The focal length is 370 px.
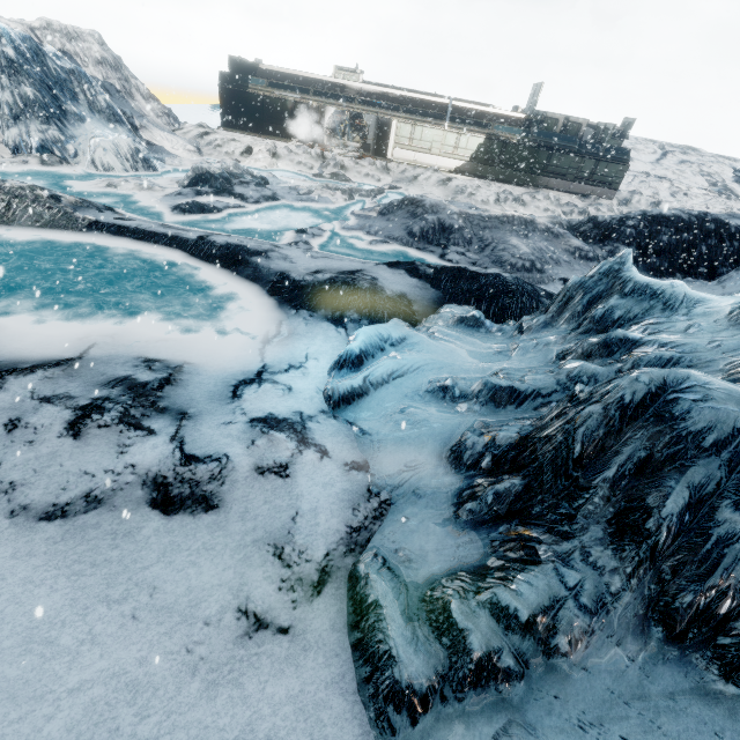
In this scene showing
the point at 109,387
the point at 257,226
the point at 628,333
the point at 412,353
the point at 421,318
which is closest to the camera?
the point at 628,333

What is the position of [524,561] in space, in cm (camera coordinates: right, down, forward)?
(159, 197, 381)

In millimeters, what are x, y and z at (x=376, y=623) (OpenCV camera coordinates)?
(67, 2669, 3891)

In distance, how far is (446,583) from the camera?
4.07m

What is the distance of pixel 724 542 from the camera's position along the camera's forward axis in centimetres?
298

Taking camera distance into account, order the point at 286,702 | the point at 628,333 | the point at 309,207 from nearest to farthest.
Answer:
the point at 286,702, the point at 628,333, the point at 309,207

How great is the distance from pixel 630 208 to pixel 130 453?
37494mm

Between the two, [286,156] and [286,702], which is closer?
[286,702]

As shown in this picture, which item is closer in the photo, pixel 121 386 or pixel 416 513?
pixel 416 513

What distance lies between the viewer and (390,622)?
3762 mm

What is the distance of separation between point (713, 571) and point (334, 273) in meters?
10.5

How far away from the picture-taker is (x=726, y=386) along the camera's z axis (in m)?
3.54

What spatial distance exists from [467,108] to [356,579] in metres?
35.6

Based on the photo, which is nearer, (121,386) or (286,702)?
(286,702)

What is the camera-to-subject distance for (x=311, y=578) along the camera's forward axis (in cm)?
457

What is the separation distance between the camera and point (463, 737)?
10.5 feet

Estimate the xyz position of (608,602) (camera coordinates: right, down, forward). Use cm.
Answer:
(210, 205, 325)

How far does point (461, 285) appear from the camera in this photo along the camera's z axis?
38.6 ft

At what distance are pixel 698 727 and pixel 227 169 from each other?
23.2 meters

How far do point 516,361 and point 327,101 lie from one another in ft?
101

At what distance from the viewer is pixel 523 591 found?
341 cm

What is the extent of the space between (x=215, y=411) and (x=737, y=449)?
6.81 metres

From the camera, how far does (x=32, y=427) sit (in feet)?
18.5
